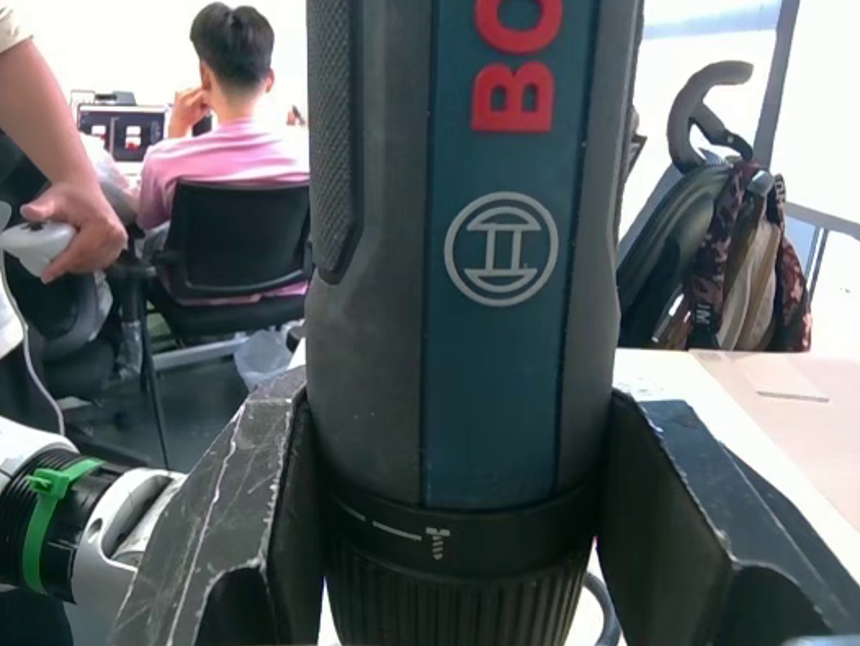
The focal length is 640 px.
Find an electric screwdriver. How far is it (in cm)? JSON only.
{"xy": [468, 133], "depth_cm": 6.1}
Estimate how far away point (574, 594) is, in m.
0.088
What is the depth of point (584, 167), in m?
0.063
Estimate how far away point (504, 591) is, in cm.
7.8
